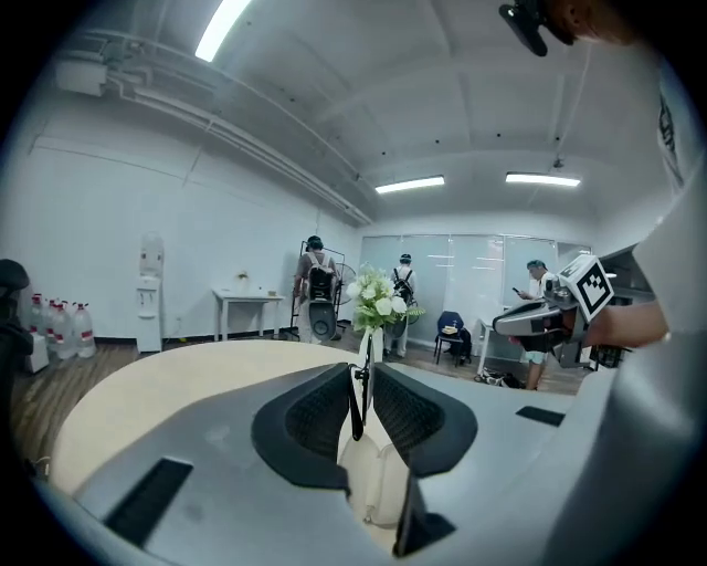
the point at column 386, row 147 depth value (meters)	2.64
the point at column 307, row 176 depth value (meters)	2.38
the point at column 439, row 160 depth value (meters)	2.57
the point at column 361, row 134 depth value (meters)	2.40
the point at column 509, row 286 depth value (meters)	2.45
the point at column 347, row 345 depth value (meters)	2.81
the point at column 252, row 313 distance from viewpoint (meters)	2.41
